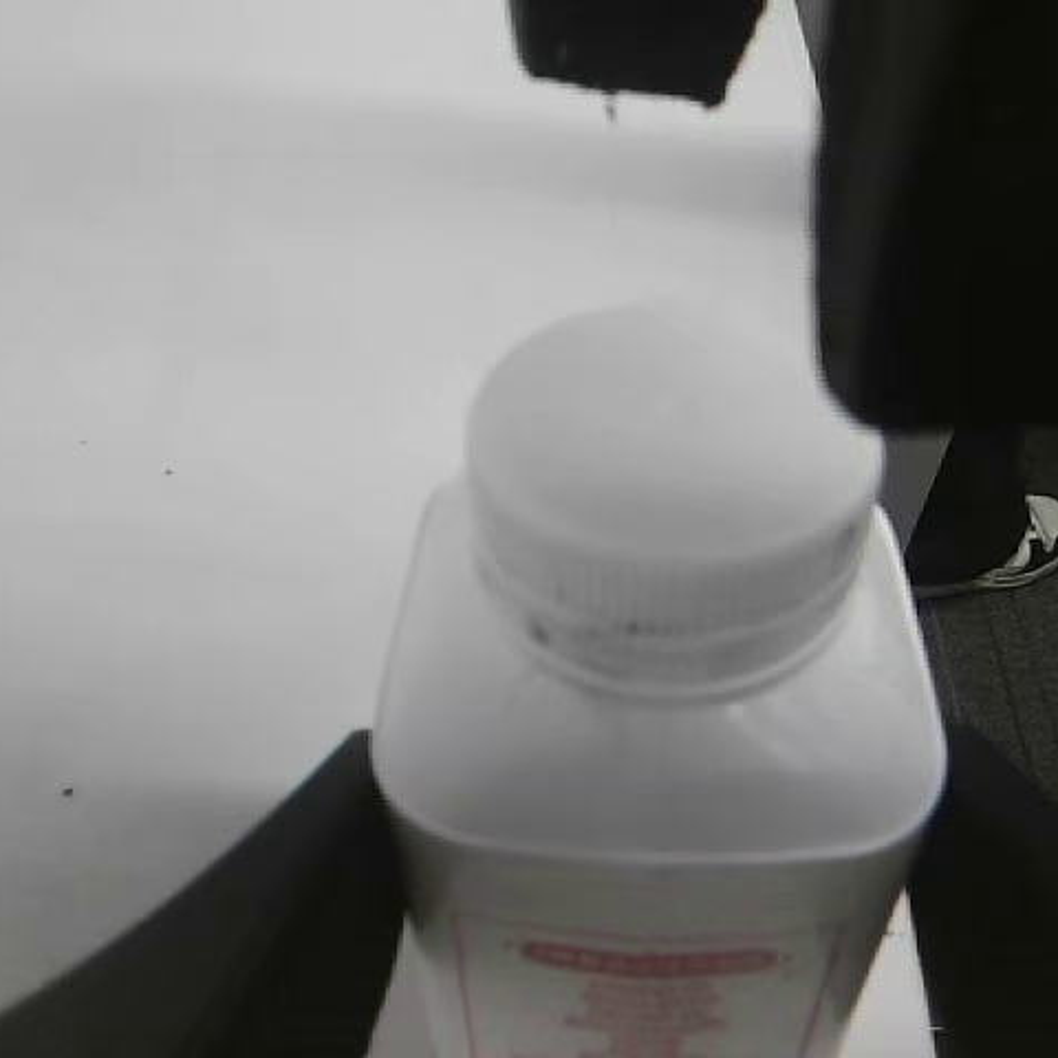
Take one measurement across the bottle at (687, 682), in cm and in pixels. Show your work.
True size ~ 5.5 cm
Endpoints: (382, 682), (931, 682)
Size in pixels = 931 - 382 = 549 px
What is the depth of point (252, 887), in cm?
8.7
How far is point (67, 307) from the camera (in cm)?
29.1
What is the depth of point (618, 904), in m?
0.101
